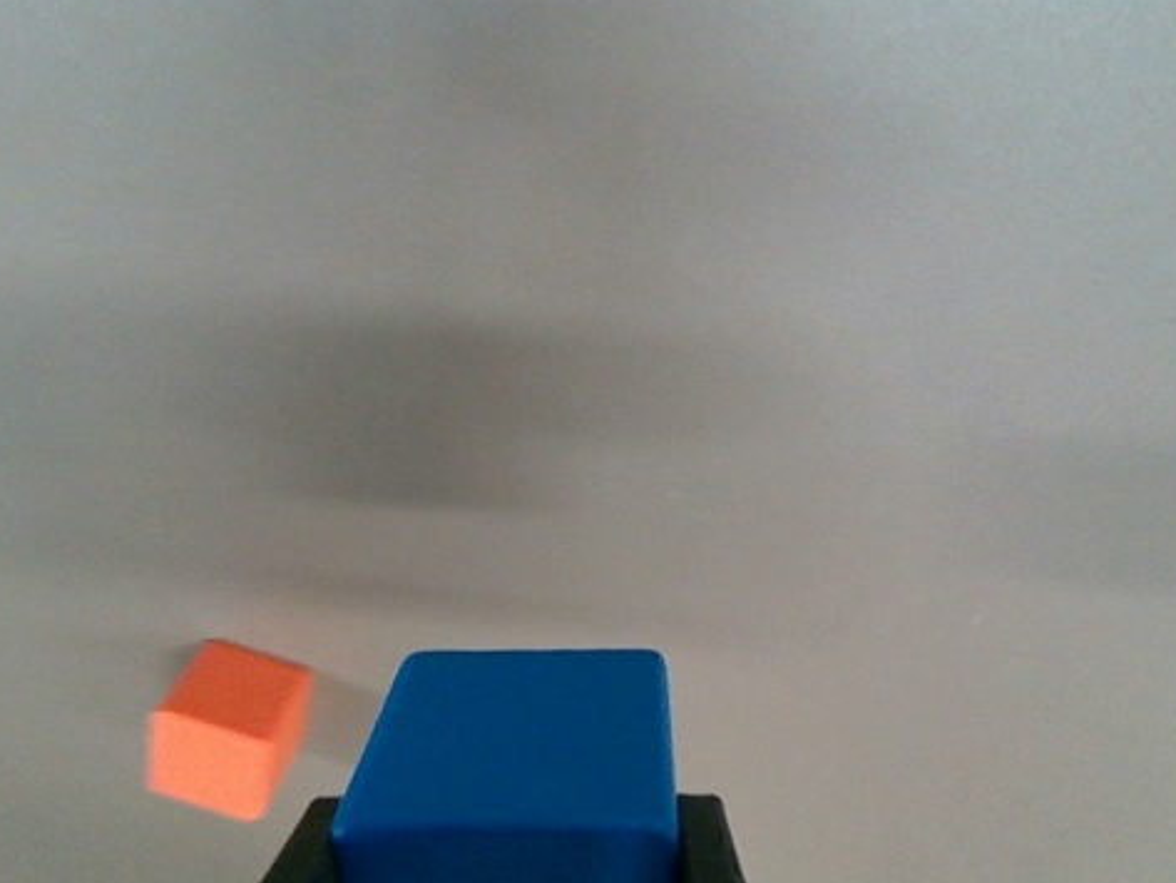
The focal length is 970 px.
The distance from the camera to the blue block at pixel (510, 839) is 13.2 cm.
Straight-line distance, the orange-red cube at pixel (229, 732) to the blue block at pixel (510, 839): 30.0 cm.
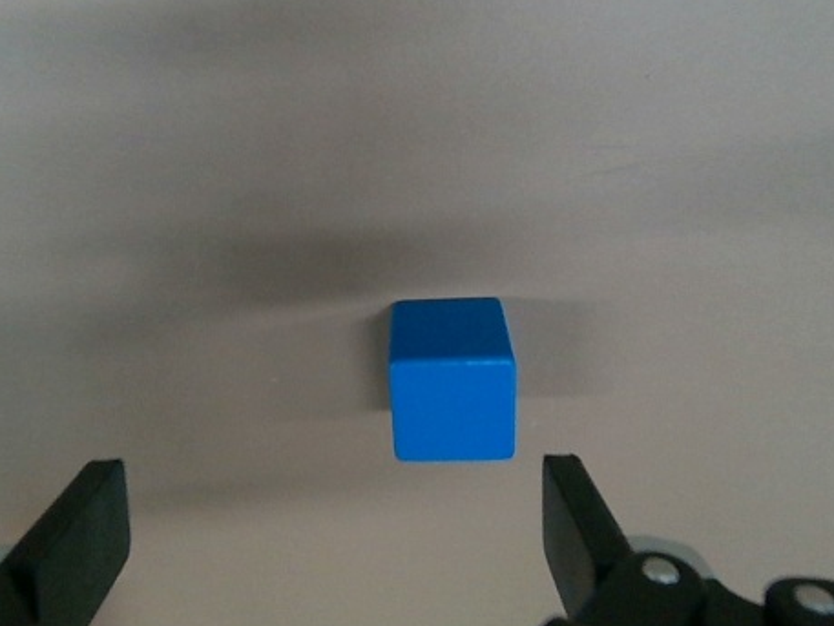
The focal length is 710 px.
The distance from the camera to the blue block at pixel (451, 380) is 27.4 cm.
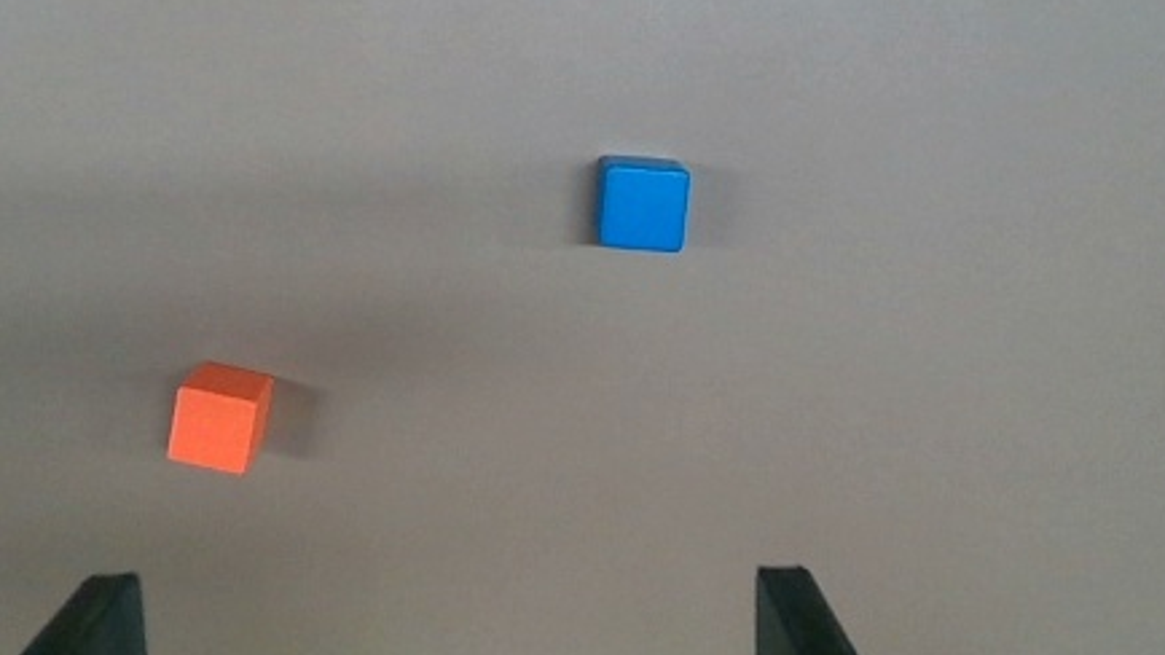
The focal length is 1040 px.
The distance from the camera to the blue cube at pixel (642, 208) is 61.4 cm.
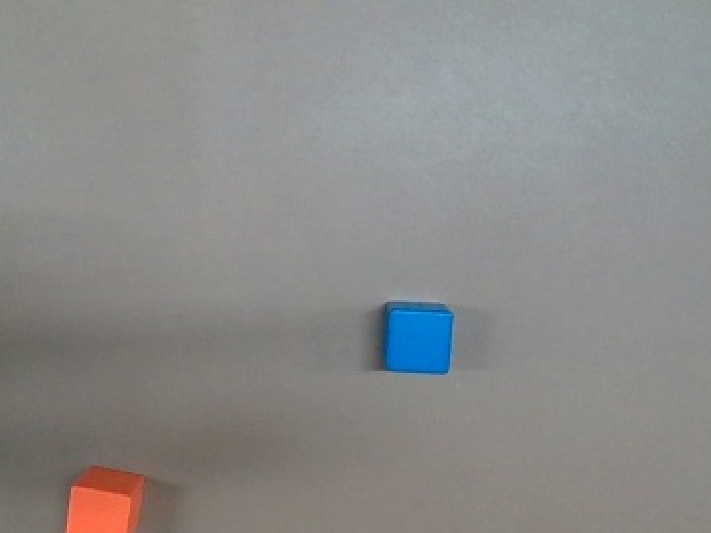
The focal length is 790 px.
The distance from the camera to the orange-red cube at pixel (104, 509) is 64.1 cm.
